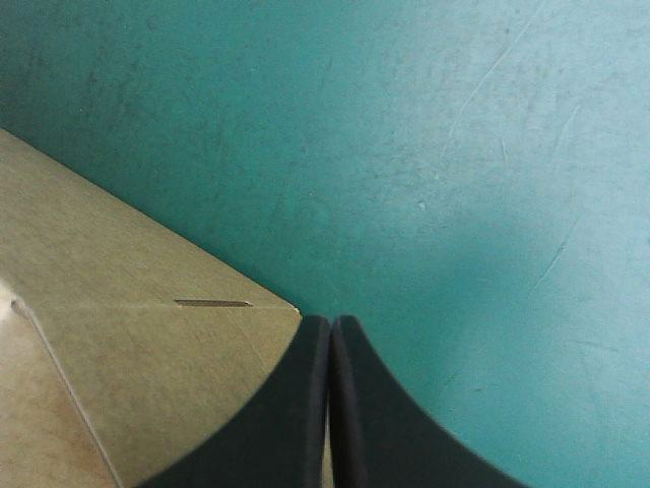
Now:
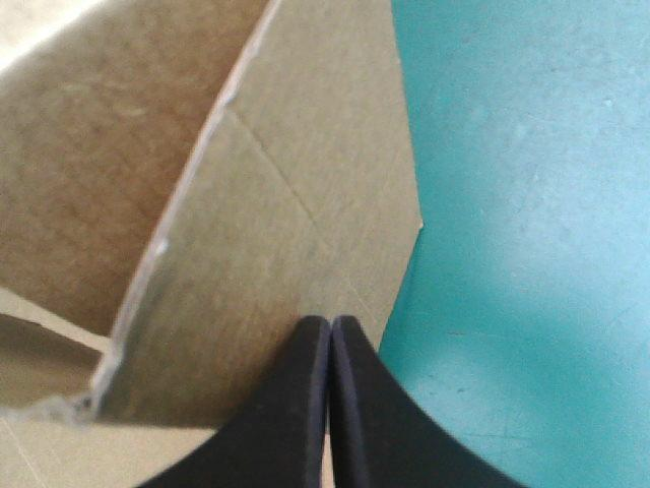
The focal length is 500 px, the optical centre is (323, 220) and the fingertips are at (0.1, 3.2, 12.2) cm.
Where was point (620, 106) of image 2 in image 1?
[431, 208]
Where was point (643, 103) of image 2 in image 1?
[448, 205]
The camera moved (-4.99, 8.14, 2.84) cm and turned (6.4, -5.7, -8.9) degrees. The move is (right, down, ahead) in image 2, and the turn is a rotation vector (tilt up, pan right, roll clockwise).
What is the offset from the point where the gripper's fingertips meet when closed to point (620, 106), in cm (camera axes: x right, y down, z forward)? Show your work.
Match in image 1: (431, 208)
Lens distortion: small
With the camera's turn undone = (431, 208) rotated by (-6.4, 5.7, 8.9) degrees = (481, 286)
Disparity in y = 286 - 106 = 180 px
Pixels from centre = 286 - 220 = 66 px
Depth = (focal length × move down - pixels from centre × move ahead) / disparity = (500 × 8.14 - 66 × 2.84) / 180 = (4070 - 187.44) / 180 = 3882.56 / 180 = 21.6 cm
Right of the camera ≈ 12.6 cm
Down from the camera ≈ -4.9 cm
Offset = (right, down, depth) - fingertips = (12.6, -4.9, 21.6) - (0.1, 3.2, 12.2) = (12.5, -8.1, 9.4) cm
Between the fingers? no
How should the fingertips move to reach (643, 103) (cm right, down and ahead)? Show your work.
Match in image 1: (448, 205)
Lens distortion: small
With the camera's turn undone = (448, 205) rotated by (-6.4, 5.7, 8.9) degrees = (499, 285)
Disparity in y = 285 - 103 = 182 px
Pixels from centre = 285 - 220 = 65 px
Depth = (focal length × move down - pixels from centre × move ahead) / disparity = (500 × 8.14 - 65 × 2.84) / 182 = (4070 - 184.6) / 182 = 3885.4 / 182 = 21.3 cm
Right of the camera ≈ 13.5 cm
Down from the camera ≈ -4.9 cm
Offset = (right, down, depth) - fingertips = (13.5, -4.9, 21.3) - (0.1, 3.2, 12.2) = (13.4, -8.1, 9.1) cm
Between the fingers? no
